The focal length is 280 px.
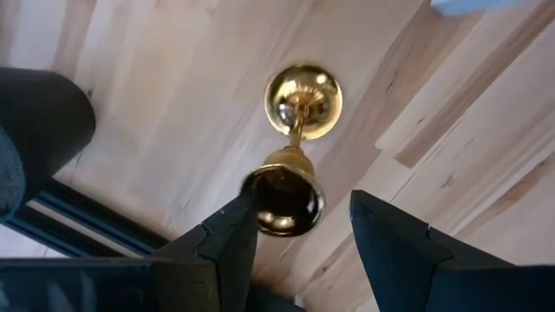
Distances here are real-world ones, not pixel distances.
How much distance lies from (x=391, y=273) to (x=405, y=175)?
0.21m

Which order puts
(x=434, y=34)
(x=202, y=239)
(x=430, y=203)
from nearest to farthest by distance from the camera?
1. (x=202, y=239)
2. (x=434, y=34)
3. (x=430, y=203)

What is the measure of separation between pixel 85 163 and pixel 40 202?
6.3 centimetres

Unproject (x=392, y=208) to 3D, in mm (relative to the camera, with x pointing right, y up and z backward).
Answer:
(35, -16, -87)

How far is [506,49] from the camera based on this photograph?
0.717ft

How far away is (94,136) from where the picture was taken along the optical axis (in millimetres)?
279

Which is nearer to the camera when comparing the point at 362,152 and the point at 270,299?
the point at 362,152

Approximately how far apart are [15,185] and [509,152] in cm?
39.3

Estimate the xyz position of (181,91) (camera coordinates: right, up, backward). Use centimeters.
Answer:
(-8.8, 6.1, -25.4)

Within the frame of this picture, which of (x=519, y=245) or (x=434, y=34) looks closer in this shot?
(x=434, y=34)

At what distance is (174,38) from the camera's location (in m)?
0.24

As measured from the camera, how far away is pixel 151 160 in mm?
284

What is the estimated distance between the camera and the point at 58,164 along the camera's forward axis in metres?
0.23

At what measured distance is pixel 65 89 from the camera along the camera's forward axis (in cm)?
24.4

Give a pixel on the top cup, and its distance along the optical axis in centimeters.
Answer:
(282,201), 11.6 centimeters

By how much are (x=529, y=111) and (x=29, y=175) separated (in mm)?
388

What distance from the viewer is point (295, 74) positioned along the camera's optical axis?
0.778 feet

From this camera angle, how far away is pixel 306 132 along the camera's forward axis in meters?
0.25
